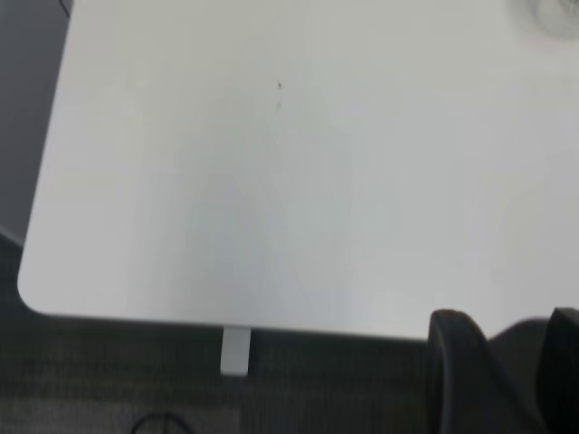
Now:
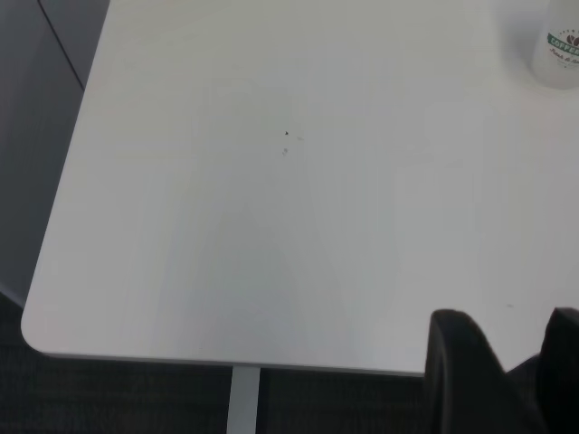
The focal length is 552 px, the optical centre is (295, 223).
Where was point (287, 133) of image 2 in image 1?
[280, 85]
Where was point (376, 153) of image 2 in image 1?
[372, 108]
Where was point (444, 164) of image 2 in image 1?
[441, 120]
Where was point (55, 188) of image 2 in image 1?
[42, 123]
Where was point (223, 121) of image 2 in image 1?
[213, 72]
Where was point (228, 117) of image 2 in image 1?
[219, 68]
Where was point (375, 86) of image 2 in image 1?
[373, 33]
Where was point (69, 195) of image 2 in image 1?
[57, 152]
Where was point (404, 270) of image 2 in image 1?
[397, 231]
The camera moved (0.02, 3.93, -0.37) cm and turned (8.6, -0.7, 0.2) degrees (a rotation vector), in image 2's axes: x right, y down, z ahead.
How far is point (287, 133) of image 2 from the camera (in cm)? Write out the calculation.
In image 1: (280, 85)
Lens distortion: small
Without the rotation = (280, 85) rotated by (-8.6, 0.7, -0.2) degrees = (287, 171)
Parallax in y = 171 − 133 = 38 px
Pixels from centre = 171 − 223 = -52 px
Depth = (focal length × move down − pixels from centre × move ahead) / parallax = (552 × 3.93 − (-52) × (-0.37)) / 38 = (2169.36 − 19.24) / 38 = 2150.12 / 38 = 56.6 cm
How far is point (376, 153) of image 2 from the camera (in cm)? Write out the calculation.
In image 1: (372, 108)
Lens distortion: small
Without the rotation = (372, 108) rotated by (-8.6, 0.7, -0.2) degrees = (377, 192)
Parallax in y = 192 − 153 = 39 px
Pixels from centre = 192 − 223 = -31 px
Depth = (focal length × move down − pixels from centre × move ahead) / parallax = (552 × 3.93 − (-31) × (-0.37)) / 39 = (2169.36 − 11.47) / 39 = 2157.89 / 39 = 55.3 cm
